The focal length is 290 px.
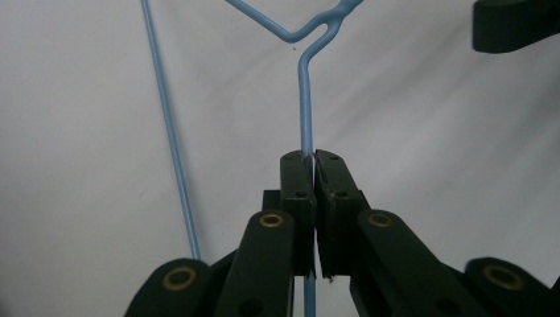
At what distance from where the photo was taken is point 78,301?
0.15m

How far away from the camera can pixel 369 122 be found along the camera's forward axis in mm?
188

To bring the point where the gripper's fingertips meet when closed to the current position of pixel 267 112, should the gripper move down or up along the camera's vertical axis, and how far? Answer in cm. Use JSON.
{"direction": "up", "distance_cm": 3.8}

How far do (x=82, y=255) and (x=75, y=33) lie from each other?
164 mm

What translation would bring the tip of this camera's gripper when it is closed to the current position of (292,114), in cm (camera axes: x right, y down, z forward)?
(-0.1, -3.7, 7.7)

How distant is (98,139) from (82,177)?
2.6 centimetres

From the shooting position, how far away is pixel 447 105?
0.19m

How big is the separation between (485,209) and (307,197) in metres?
0.15

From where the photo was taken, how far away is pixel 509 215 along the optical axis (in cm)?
16.7

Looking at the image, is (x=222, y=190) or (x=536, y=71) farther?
(x=536, y=71)

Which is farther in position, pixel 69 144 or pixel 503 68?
pixel 503 68

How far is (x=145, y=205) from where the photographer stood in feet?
0.55

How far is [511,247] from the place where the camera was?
16.1cm

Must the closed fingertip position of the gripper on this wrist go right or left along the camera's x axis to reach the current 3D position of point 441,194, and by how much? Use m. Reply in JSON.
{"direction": "right", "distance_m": 0.087}

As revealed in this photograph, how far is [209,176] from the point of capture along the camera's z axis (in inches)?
6.86

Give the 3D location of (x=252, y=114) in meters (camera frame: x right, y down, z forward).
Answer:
(-0.018, -0.029, 0.190)

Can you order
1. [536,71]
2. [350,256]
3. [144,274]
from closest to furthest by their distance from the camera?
1. [350,256]
2. [144,274]
3. [536,71]

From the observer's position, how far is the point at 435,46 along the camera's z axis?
211mm

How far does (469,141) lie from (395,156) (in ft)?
0.17

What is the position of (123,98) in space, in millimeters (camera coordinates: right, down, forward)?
(-106, -41, 194)

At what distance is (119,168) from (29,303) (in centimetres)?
8.1

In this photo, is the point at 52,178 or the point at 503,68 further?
the point at 503,68

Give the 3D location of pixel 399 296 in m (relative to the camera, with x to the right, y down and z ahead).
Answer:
(0.019, 0.022, 0.046)

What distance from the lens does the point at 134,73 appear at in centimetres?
20.1

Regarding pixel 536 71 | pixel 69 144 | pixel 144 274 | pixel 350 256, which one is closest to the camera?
pixel 350 256

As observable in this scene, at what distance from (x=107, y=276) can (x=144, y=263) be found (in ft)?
0.07

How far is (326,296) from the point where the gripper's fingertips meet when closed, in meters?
0.08
